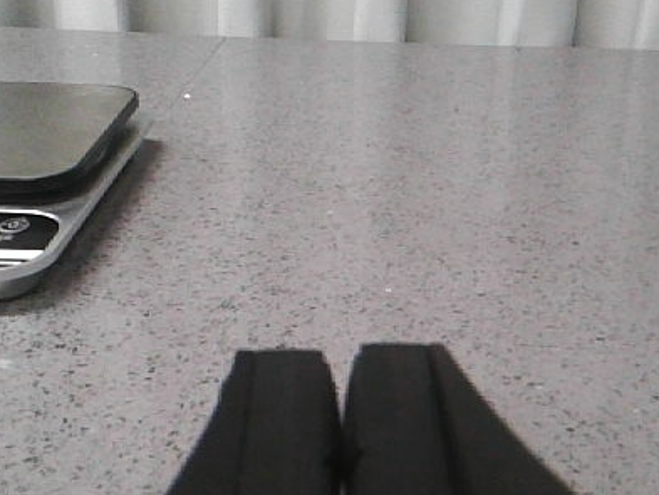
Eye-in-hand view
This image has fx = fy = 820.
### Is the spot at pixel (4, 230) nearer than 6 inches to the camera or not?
No.

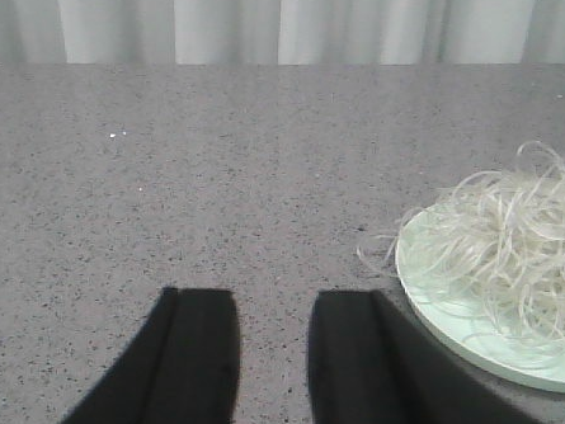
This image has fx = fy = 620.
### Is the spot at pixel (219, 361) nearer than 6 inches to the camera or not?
Yes.

